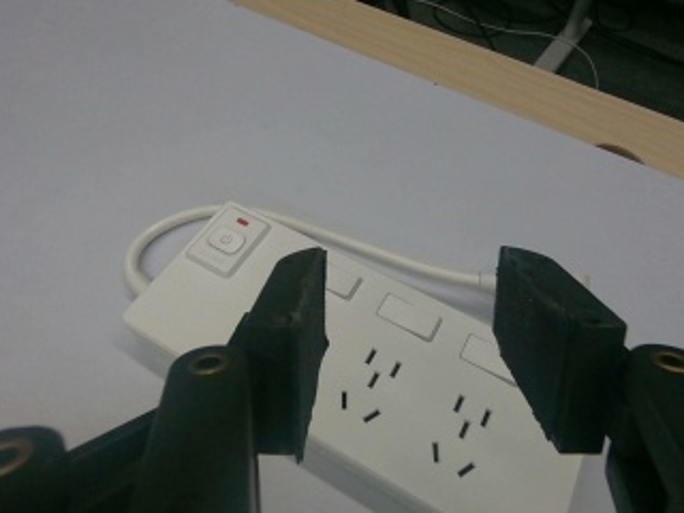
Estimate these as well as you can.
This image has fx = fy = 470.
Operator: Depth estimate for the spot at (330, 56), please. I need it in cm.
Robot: 37.9 cm
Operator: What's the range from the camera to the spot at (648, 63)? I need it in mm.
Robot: 1512 mm
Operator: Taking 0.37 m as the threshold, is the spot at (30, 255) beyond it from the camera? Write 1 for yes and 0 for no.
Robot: 0
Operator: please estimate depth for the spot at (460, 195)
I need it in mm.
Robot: 296 mm
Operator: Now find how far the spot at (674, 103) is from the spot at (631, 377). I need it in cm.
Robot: 174.9 cm
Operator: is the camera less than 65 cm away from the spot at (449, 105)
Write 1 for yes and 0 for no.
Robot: 1
